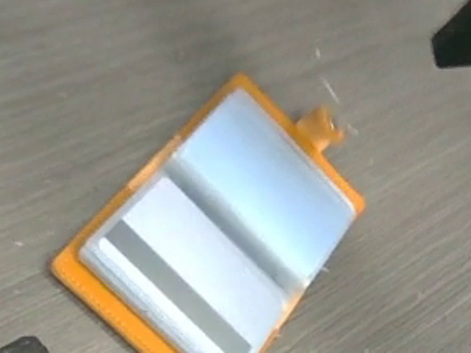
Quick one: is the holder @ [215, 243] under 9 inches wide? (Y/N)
Y

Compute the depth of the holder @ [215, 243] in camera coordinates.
343 millimetres

